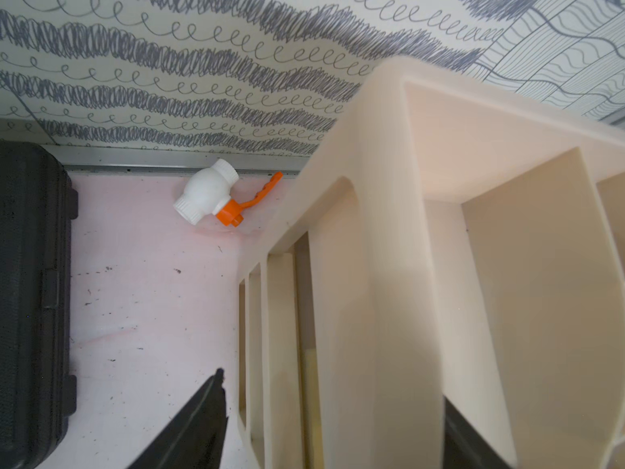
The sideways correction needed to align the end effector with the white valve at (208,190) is 11.7 cm to the left.
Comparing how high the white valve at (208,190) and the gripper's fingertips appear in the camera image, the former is higher.
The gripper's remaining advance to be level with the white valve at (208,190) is 21.8 cm.
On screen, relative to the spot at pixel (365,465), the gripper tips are higher.
